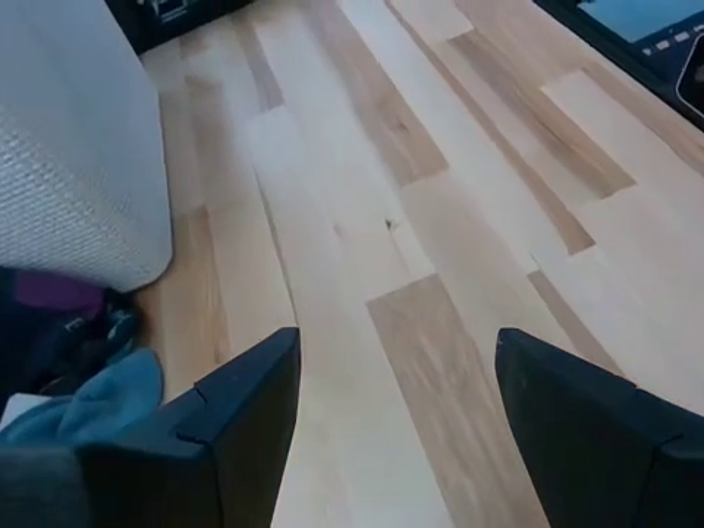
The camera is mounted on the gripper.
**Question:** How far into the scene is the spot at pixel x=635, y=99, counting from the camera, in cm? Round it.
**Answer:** roughly 31 centimetres

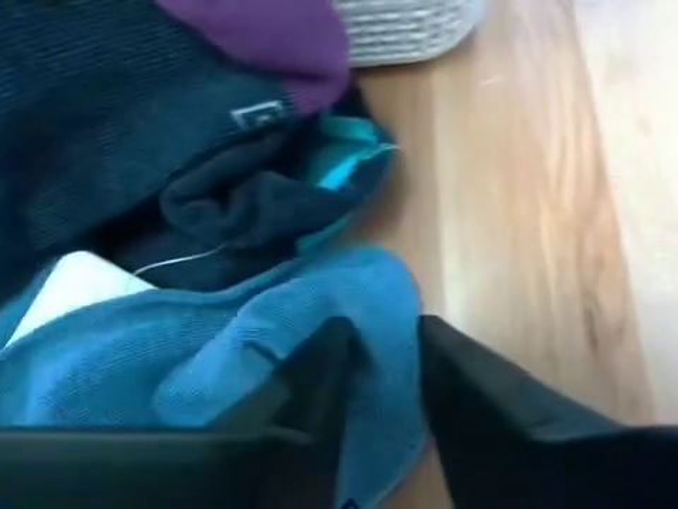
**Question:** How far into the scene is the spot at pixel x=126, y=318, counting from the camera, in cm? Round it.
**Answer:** roughly 11 centimetres

